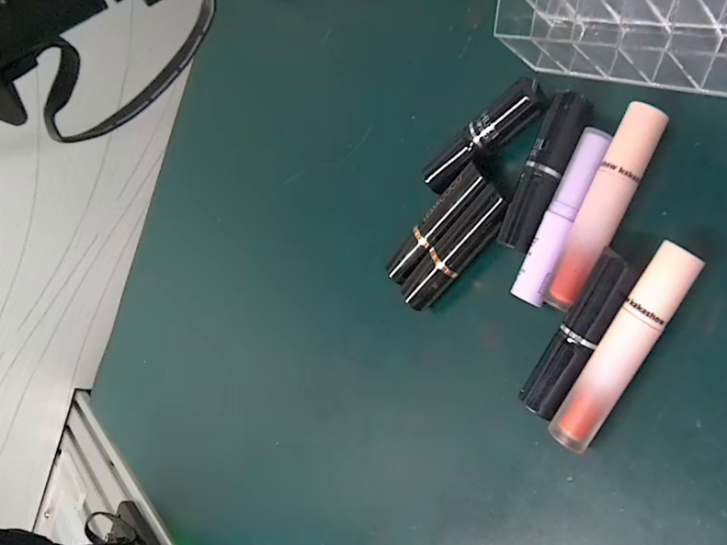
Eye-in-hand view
- Calculate the distance from the point at (65, 402) to the point at (374, 7). (Unit: cm) No need to be exact. Say it as you would aloud.
- fifty-five centimetres
- How long would a straight line from the point at (211, 120) to the point at (637, 123) be (cm)? No need to be exact. Say it as you would aloud.
- forty-five centimetres
- I want the one farther from the camera, the point at (526, 195) or the point at (211, 120).
- the point at (211, 120)
- In terms of distance to the camera, which is greater: the point at (637, 123) or the point at (297, 516)?
- the point at (297, 516)
- What depth does the camera see the point at (96, 465) at (cm)? No need to be exact. Say it as you would aloud.
- sixty-four centimetres
- Checking: how far is the point at (374, 7) from my camera right now (cm)? No need to be exact. Say it as you would aloud.
- forty-seven centimetres
- Depth to the point at (65, 402), please. (Unit: cm) No need to be exact. Say it as you would aloud.
- seventy-five centimetres
